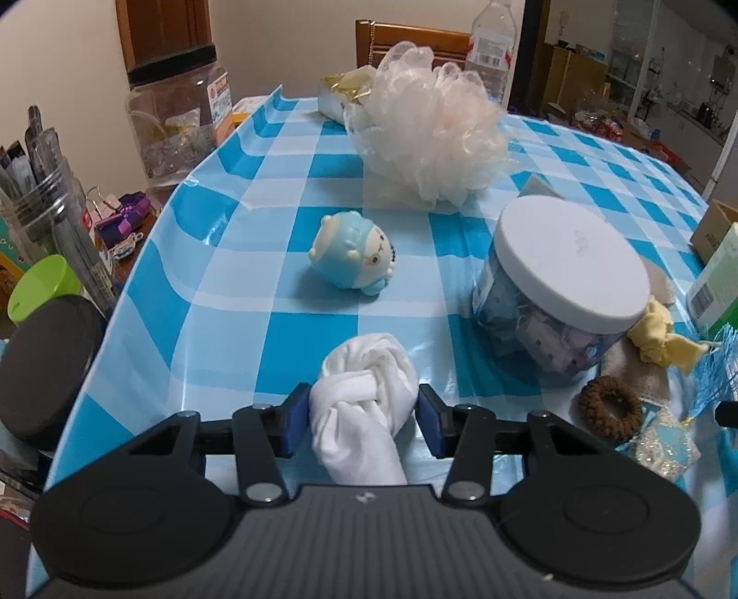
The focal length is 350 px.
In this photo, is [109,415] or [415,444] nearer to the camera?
[109,415]

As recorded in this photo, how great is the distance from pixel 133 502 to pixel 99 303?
0.203 metres

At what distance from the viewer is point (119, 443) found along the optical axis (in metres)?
0.101

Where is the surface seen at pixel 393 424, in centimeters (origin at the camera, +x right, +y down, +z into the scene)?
(1.1, 4.5, 13.1)

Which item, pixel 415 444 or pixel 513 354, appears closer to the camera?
pixel 415 444

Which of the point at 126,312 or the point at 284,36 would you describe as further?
the point at 284,36

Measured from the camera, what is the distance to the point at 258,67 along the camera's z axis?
1566 mm

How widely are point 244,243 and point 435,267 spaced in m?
0.145

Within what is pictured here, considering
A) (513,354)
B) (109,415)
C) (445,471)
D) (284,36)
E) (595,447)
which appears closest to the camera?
(595,447)

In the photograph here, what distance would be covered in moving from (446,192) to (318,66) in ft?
6.262

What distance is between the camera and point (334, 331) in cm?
20.4

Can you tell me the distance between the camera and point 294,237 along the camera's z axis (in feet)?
0.844

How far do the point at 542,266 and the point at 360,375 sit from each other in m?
0.097

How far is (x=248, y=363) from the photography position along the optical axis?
0.187 metres

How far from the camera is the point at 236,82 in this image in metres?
1.626

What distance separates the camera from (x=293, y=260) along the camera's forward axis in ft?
0.792

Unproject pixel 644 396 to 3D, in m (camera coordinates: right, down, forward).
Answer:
(0.187, 0.058, 0.169)

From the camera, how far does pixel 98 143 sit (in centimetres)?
78.4

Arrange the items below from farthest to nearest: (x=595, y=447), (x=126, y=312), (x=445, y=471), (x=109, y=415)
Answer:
1. (x=445, y=471)
2. (x=126, y=312)
3. (x=109, y=415)
4. (x=595, y=447)

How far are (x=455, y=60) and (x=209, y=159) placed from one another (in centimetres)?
74.2

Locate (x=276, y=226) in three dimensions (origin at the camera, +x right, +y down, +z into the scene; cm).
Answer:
(-7.2, -6.7, 26.6)

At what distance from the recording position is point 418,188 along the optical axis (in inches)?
9.99

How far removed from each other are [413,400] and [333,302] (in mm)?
100
